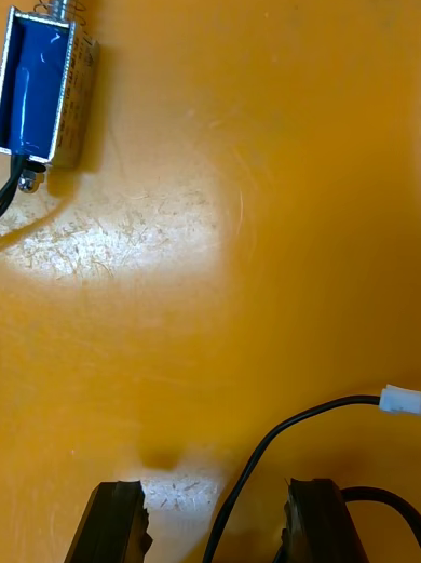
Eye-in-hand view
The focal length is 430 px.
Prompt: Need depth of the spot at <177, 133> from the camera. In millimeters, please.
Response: 103

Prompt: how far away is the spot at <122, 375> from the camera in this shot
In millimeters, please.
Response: 112

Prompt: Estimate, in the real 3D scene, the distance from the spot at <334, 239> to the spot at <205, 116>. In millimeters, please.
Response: 43

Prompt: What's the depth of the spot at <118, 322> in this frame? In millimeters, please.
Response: 111

